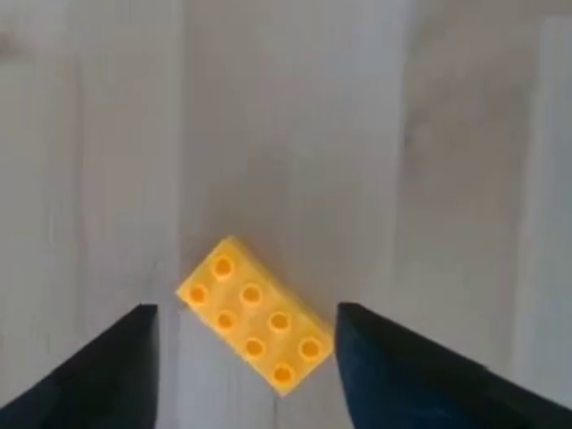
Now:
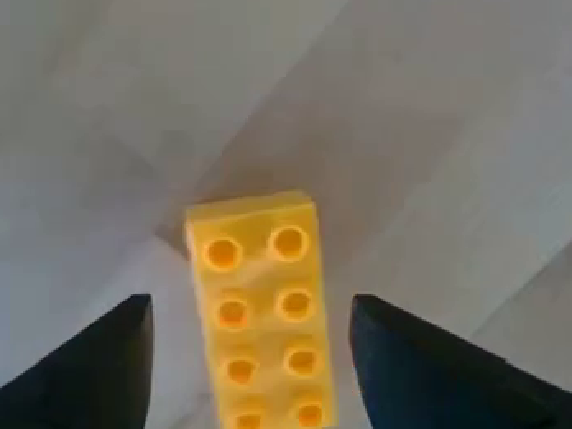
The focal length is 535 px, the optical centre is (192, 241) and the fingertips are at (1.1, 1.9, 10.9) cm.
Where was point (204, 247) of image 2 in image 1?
[187, 295]
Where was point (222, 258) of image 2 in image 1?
[200, 297]
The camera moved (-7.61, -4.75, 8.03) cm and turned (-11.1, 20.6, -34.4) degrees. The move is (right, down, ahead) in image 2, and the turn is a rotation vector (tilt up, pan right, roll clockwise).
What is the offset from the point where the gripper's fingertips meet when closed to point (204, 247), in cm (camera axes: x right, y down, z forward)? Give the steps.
Match in image 1: (187, 295)
Lens distortion: small
With the camera's turn undone = (187, 295) rotated by (11.1, -20.6, 34.4) degrees = (-4, 123)
Disparity in x = -4 - 204 = -208 px
Pixels from centre = -4 - 192 = -196 px
Depth = (focal length * move right - pixels from centre * move ahead) / disparity = (535 * (-7.61) - (-196) * 8.03) / (-208) = (-4071.35 - (-1573.88)) / (-208) = -2497.47 / (-208) = 12.0 cm
Right of the camera = (x - centre x) * depth / focal length = (204 - 192) * 12.0 / 535 = 0.3 cm
Down from the camera = (y - centre y) * depth / focal length = (247 - 241) * 12.0 / 535 = 0.1 cm
Offset = (right, down, depth) - fingertips = (0.3, 0.1, 12.0) - (1.1, 1.9, 10.9) = (-0.8, -1.8, 1.1) cm
If I closed now, would that point be between the fingertips? no
